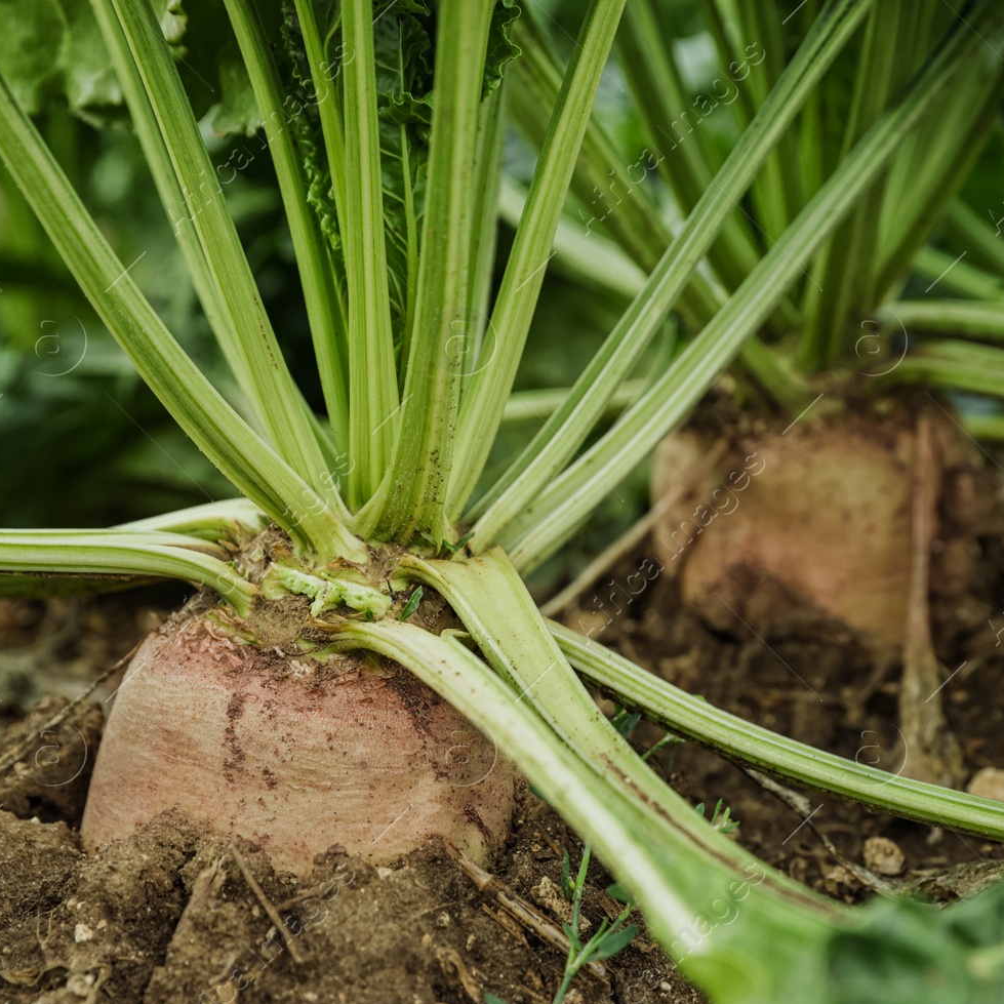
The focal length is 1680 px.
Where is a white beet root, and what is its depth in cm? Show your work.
Location: (292, 754)
Opposite edges: (106, 727), (512, 787)
Size in the image = √((512 - 106)² + (787 - 727)²) = 410 px
Actual size ≈ 11.0 cm
Depth = focal length × actual size / size in the image = 1680 × 11.0 / 410 = 45.1 cm
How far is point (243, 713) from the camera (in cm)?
44.5
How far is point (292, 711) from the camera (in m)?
0.45
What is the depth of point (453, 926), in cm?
43.0
